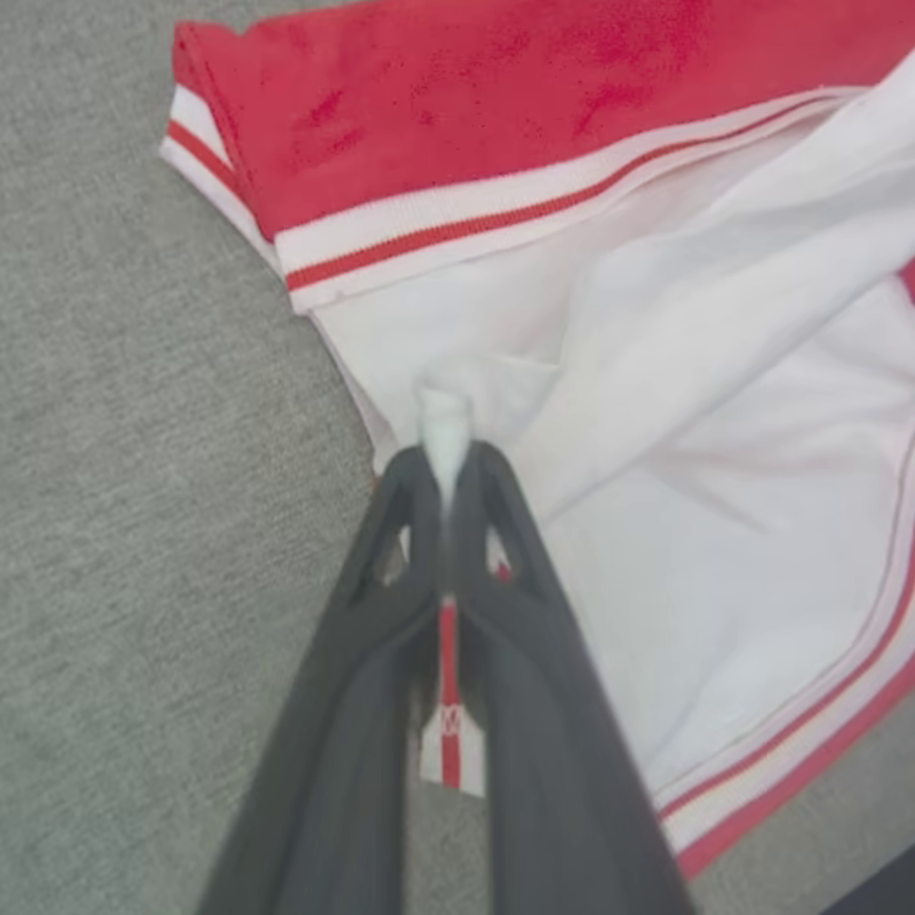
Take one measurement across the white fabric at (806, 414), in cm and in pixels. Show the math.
True size ≈ 12.1 cm
Endpoints: (695, 164), (912, 650)
Apparent size = √((912 - 695)² + (650 - 164)²) = 532 px
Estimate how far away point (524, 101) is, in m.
0.20
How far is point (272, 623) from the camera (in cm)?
17.8
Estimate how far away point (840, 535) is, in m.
0.19
